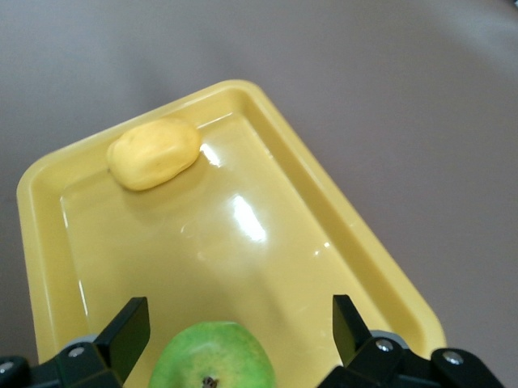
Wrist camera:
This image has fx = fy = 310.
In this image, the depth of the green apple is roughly 18.2cm.
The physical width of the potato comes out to 5.7cm.
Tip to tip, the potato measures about 9.0cm.
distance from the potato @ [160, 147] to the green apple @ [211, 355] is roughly 18.5cm
